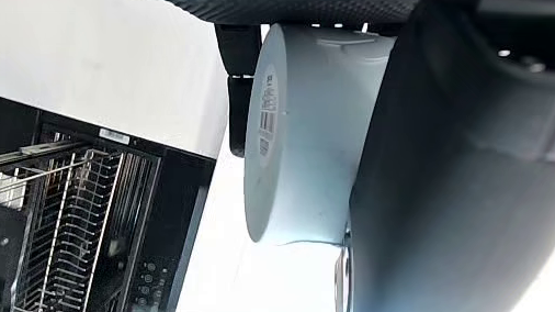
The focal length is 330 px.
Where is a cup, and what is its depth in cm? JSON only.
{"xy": [304, 141], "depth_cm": 7.4}
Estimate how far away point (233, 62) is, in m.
0.136
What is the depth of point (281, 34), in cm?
9.0
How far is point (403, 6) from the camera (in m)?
0.073
